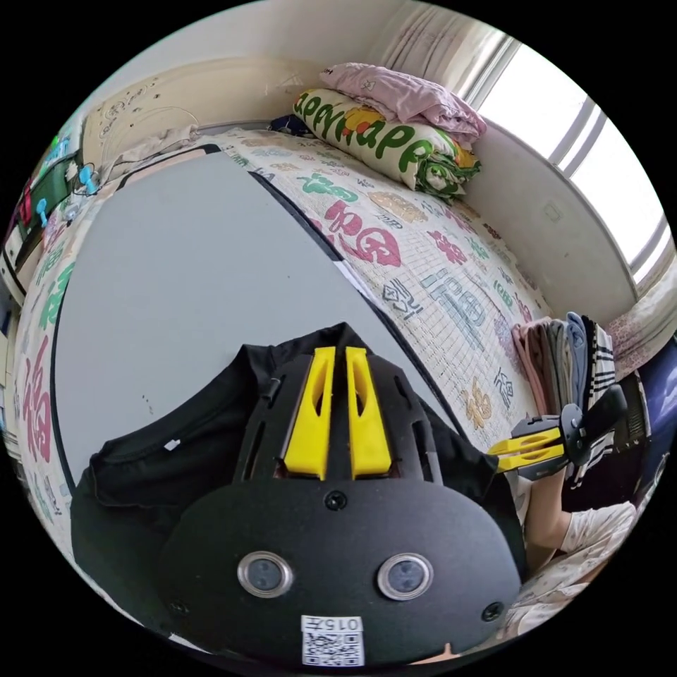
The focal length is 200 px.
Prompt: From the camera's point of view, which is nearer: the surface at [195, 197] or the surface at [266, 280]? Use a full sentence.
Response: Between the surface at [266, 280] and the surface at [195, 197], the nearer to the camera turns out to be the surface at [266, 280].

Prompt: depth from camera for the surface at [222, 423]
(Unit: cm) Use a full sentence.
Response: From the lens, the surface at [222, 423] is about 20.8 cm away.

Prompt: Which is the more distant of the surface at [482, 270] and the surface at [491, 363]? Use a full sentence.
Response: Looking at the surface at [482, 270] and the surface at [491, 363], the one further back is the surface at [482, 270].

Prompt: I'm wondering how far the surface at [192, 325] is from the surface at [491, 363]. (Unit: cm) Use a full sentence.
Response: From the surface at [491, 363] to the surface at [192, 325] it is 65.5 cm.

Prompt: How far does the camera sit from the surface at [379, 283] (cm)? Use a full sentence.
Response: By my estimate, the surface at [379, 283] is 40.9 cm from the camera.

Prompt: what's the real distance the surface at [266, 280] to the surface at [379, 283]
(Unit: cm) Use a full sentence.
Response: A string stretched from the surface at [266, 280] to the surface at [379, 283] would measure 23.0 cm.

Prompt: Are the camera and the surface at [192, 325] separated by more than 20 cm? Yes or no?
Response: Yes.

